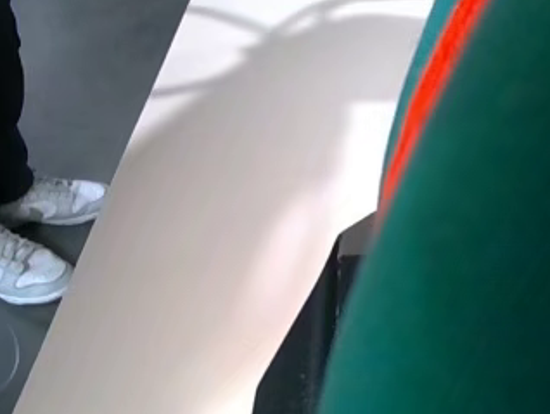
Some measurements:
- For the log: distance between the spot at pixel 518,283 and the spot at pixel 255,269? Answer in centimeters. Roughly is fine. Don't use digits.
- twenty-five centimetres
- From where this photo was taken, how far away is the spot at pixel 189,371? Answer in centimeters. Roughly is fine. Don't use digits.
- twenty-eight centimetres
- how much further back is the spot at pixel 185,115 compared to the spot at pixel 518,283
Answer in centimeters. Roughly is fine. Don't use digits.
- thirty-three centimetres
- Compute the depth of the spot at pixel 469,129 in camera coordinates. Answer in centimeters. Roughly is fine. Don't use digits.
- six centimetres
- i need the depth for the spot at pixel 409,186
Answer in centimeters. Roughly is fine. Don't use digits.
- six centimetres
